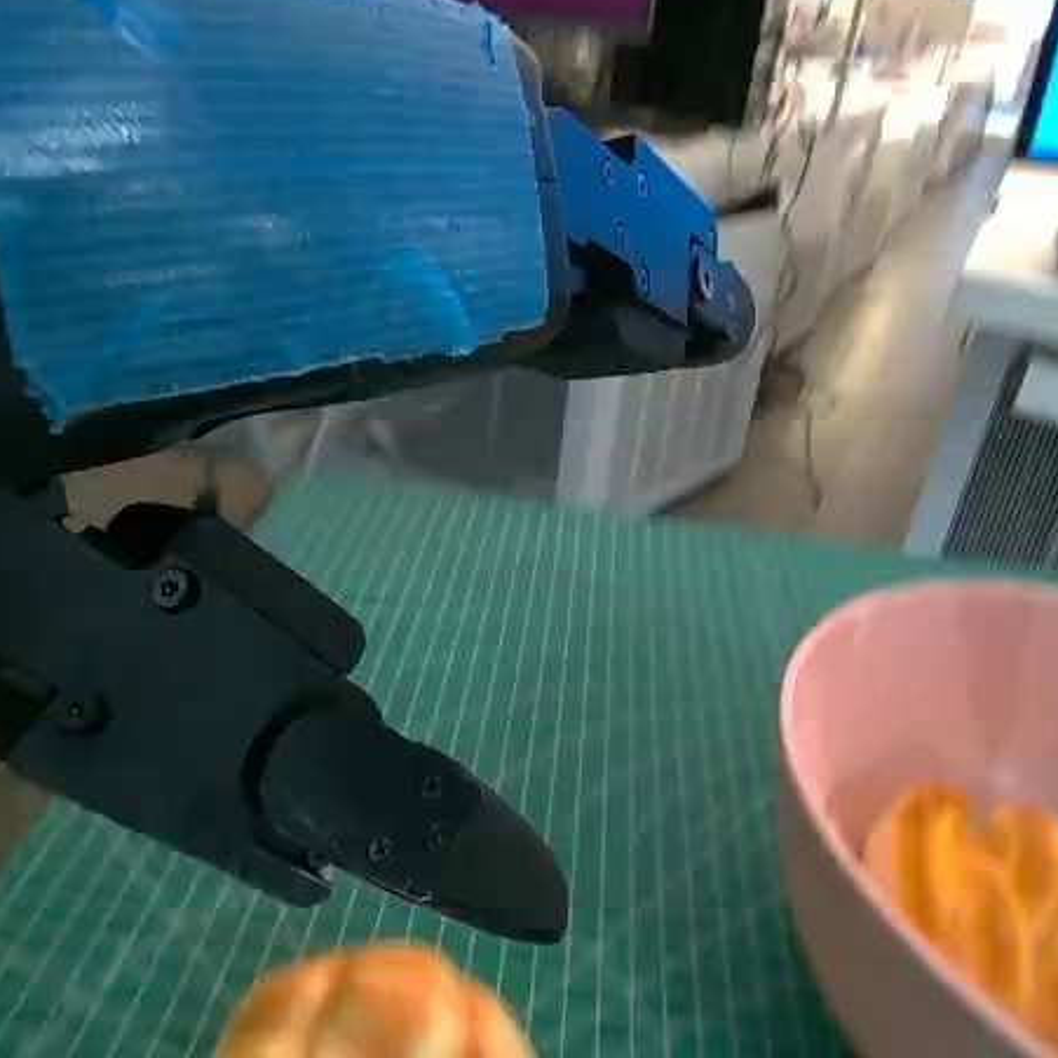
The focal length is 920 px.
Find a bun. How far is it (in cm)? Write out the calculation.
Pixel: (371, 1009)
Opposite edges: (240, 1000), (500, 1000)
Span in pixels = 500 - 240 = 260 px
True span ≈ 6.1 cm
Depth = focal length * true span / span in pixels = 920 * 6.1 / 260 = 21.6 cm
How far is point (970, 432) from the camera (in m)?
1.251
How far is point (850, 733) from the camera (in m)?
0.282
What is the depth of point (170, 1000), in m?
0.244
